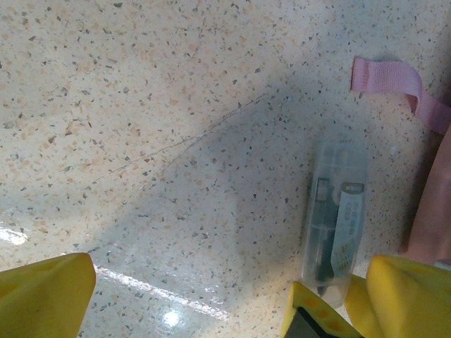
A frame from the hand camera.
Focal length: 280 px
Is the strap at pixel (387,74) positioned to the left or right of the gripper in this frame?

right

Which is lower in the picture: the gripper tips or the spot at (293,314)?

the spot at (293,314)

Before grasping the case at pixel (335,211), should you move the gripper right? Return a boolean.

true

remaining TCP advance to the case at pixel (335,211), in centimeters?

10.0 cm

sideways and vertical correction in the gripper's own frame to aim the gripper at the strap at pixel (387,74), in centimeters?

right: 12.8 cm; up: 4.1 cm

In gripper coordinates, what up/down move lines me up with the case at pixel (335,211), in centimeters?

down: 4.8 cm

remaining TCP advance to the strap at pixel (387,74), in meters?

0.167 m

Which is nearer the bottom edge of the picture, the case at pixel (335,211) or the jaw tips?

the jaw tips

